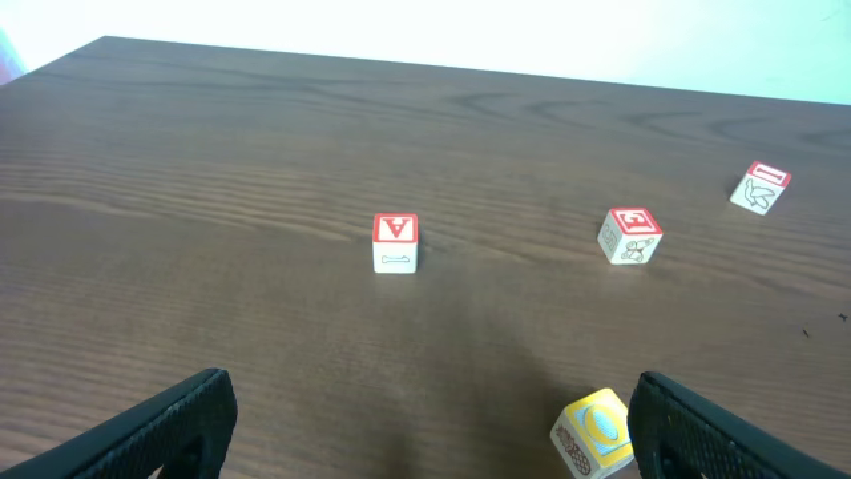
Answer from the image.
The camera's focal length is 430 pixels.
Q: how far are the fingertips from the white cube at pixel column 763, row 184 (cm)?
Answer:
about 40.2 cm
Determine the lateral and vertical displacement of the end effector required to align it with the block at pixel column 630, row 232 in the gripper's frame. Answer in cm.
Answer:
right: 14.5 cm, down: 5.8 cm
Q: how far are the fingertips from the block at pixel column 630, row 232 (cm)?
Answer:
about 26.1 cm
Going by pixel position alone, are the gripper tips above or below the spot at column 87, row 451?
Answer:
above
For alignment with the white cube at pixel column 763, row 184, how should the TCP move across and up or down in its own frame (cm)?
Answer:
right: 28.6 cm, down: 4.5 cm
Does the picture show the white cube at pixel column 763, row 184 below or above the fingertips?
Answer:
above
